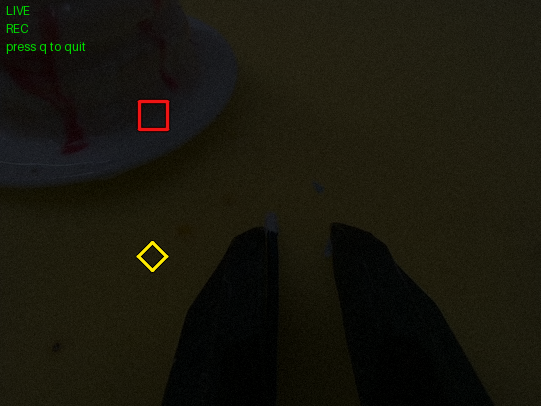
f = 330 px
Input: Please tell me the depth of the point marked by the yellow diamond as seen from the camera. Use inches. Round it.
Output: 4 inches.
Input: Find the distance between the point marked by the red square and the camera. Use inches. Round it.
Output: 5 inches.
